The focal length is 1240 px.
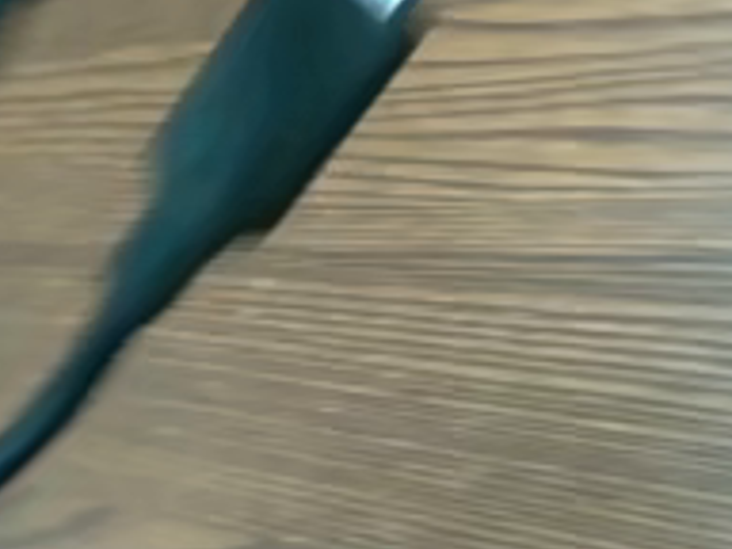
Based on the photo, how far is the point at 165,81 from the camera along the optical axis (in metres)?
0.440

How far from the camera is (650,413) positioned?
0.311 m

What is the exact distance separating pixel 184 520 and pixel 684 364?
0.575 ft

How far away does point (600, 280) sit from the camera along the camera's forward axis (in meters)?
0.326

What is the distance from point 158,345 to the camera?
0.419m

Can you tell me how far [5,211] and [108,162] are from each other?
0.202 ft

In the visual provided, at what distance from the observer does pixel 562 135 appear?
1.110 ft

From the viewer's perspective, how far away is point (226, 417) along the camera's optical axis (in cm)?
39.7

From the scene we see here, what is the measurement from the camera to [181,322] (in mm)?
415

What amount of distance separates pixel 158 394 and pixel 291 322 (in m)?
0.062

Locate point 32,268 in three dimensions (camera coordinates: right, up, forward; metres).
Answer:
(-0.128, 0.002, 0.469)

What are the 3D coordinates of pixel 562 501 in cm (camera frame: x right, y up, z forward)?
(5.0, -5.8, 32.2)

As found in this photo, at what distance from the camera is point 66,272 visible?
0.456m

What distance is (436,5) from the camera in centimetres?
37.1

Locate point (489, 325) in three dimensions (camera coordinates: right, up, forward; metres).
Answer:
(0.034, -0.014, 0.344)
